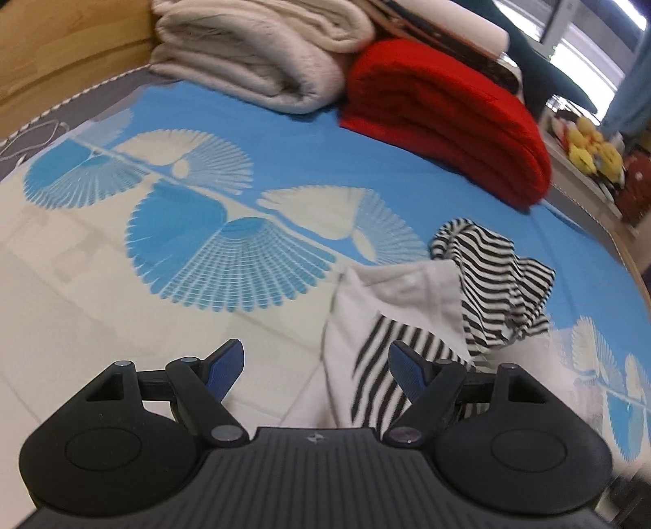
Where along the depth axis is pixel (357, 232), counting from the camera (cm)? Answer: 41.8
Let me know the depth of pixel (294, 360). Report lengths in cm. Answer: 27.9
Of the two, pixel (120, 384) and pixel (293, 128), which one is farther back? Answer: pixel (293, 128)
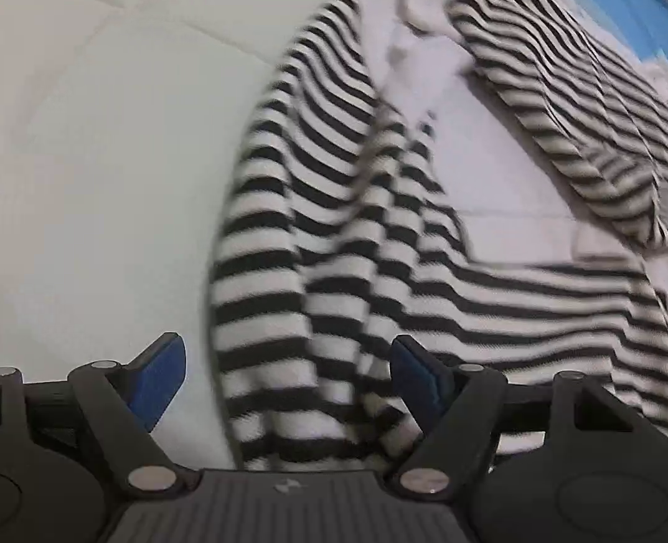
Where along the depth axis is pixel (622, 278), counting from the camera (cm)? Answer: 26.4
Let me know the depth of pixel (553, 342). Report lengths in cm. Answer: 22.9
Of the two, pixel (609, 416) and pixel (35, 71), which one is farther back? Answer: pixel (35, 71)
